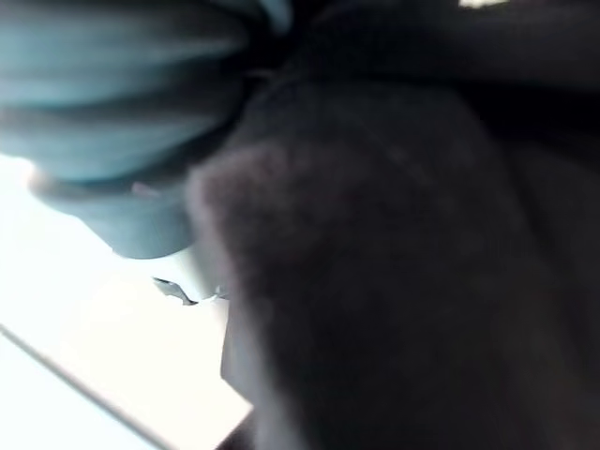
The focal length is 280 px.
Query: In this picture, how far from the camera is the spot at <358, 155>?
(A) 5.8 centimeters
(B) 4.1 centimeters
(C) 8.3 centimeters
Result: (A)
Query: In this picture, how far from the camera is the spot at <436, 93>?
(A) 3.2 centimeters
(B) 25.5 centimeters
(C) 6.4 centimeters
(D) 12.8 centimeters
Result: (C)
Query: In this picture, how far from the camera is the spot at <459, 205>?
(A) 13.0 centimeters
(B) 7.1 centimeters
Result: (B)
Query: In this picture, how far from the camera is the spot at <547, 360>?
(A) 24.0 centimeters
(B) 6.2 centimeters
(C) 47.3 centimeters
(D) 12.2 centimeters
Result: (B)
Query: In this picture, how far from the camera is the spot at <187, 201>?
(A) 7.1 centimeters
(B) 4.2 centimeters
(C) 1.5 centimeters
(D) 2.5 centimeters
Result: (A)
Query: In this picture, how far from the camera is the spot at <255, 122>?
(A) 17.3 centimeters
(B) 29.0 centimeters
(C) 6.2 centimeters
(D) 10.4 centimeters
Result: (C)
